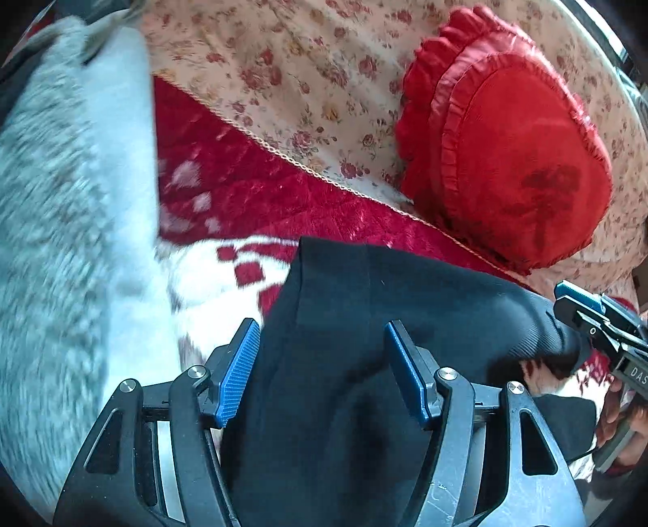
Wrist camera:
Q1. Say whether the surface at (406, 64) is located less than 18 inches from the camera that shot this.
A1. Yes

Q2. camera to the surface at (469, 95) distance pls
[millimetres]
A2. 173

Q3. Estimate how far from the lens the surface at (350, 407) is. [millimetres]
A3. 126

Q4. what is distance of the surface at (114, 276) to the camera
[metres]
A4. 0.116

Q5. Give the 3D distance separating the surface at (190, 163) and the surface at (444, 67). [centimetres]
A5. 28.1

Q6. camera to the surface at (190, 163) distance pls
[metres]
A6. 0.186

